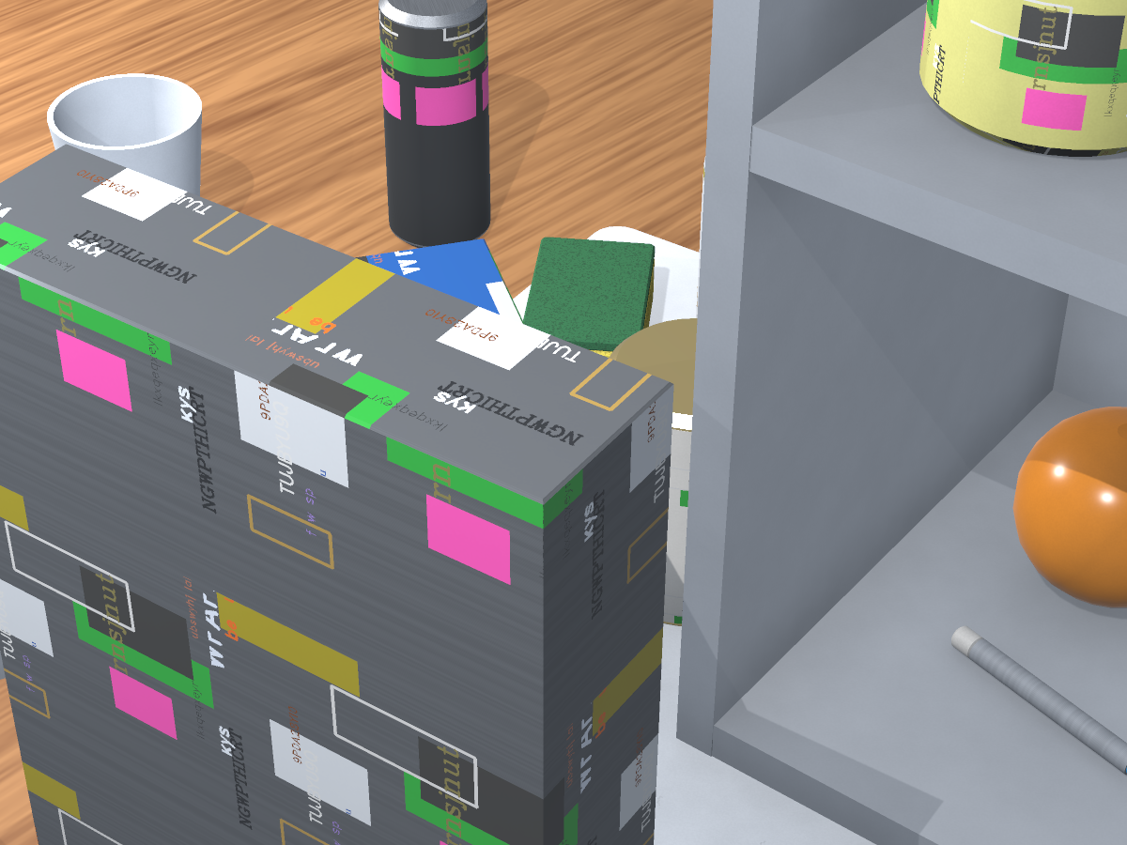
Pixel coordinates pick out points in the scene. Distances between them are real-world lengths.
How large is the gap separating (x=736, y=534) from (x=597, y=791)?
237 mm

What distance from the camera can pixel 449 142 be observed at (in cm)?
112.9

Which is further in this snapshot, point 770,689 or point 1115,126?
point 770,689

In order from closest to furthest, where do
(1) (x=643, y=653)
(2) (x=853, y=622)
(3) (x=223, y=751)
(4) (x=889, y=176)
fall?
(1) (x=643, y=653)
(3) (x=223, y=751)
(4) (x=889, y=176)
(2) (x=853, y=622)

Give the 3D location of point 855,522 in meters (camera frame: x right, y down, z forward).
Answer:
(0.117, 0.040, 0.912)

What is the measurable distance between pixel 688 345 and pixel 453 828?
351 mm

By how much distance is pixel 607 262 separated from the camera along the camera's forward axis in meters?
1.102

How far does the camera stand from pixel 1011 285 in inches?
37.52

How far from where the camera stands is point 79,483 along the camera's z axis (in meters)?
0.619

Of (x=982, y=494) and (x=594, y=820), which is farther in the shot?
(x=982, y=494)

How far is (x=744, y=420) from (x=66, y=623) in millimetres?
252

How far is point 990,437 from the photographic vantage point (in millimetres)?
1003

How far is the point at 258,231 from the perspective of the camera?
601 millimetres

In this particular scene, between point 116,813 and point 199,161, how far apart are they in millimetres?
468

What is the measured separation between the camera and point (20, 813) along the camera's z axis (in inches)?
33.85

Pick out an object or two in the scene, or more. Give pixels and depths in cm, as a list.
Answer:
- sponge (592, 291): 108.2 cm

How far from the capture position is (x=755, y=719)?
2.873 feet

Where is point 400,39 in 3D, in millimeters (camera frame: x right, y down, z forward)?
(-79, -185, 1099)
